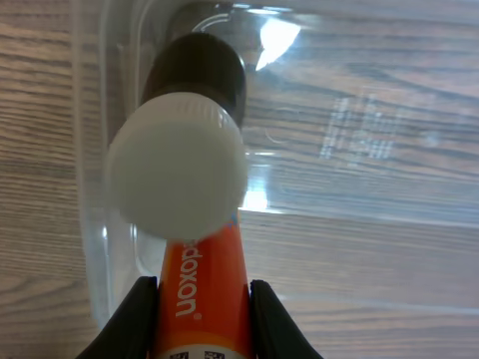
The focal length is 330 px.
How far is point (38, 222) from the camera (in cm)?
20.8
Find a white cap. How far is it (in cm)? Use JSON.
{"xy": [176, 178], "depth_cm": 6.2}
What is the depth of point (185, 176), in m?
0.062
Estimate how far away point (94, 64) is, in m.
0.165
